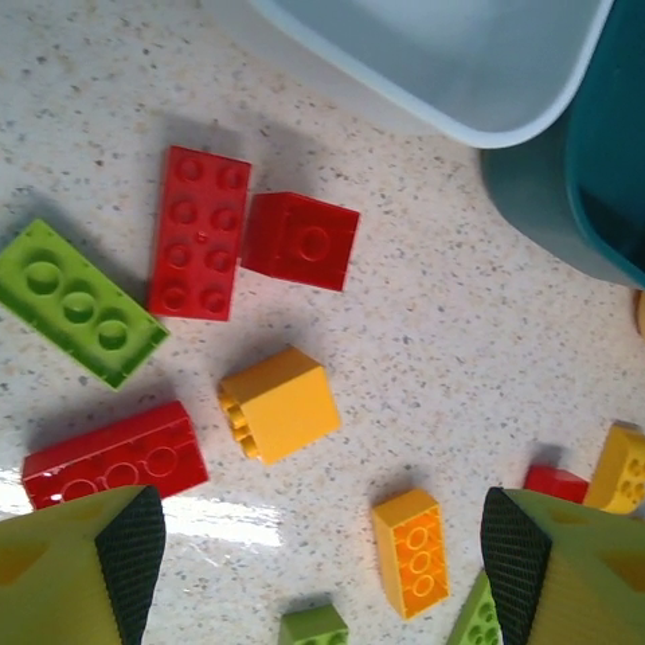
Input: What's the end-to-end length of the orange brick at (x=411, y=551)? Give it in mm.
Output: 69 millimeters.
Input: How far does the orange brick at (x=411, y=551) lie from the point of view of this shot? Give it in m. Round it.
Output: 0.28 meters.
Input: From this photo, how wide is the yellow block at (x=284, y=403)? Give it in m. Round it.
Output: 0.04 meters.
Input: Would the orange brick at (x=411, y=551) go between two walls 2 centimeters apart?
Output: No.
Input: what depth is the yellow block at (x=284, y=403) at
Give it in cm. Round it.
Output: 22 centimeters.
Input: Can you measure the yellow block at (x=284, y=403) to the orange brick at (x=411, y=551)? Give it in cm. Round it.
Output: 13 centimeters.
